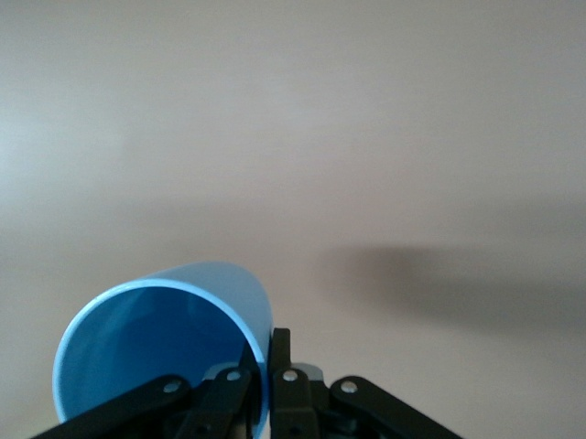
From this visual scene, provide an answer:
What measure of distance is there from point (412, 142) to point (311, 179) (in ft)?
0.33

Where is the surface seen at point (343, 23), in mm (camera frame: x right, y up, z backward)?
(43, 177, -314)

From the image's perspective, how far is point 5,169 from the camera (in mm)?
507

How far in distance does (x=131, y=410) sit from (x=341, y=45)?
31.8cm

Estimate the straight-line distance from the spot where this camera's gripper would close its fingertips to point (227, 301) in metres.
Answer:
0.04

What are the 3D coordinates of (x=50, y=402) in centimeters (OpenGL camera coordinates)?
(-40.1, -29.9, -57.6)

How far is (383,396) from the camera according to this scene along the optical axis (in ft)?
0.35

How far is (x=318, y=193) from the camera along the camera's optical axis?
1.156 feet

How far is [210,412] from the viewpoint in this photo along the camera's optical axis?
0.303 feet

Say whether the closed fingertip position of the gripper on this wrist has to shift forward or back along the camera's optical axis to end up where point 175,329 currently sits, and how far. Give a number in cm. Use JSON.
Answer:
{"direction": "forward", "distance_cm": 3.7}

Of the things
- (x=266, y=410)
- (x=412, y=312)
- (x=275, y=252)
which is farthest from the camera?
(x=275, y=252)

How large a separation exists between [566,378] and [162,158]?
1.491ft

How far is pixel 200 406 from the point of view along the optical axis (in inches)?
3.82

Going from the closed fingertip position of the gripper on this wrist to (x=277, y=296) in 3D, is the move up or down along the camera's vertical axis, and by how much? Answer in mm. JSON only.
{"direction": "down", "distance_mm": 24}

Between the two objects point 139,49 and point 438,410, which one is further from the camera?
point 139,49

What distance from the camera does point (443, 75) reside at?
0.968ft

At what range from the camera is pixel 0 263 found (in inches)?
21.71

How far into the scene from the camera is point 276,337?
0.487ft

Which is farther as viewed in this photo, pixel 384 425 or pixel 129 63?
pixel 129 63

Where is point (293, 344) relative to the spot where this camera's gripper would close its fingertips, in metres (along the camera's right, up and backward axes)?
(0.009, -0.078, -0.231)

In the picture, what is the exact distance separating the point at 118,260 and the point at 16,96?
26.1 cm

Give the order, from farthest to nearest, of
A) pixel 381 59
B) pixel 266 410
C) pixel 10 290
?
pixel 10 290
pixel 381 59
pixel 266 410

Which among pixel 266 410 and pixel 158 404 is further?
pixel 266 410

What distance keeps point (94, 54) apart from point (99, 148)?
0.359 ft

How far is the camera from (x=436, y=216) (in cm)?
31.8

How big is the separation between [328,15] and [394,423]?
1.076 feet

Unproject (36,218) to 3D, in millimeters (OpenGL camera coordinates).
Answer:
(-373, 4, -505)
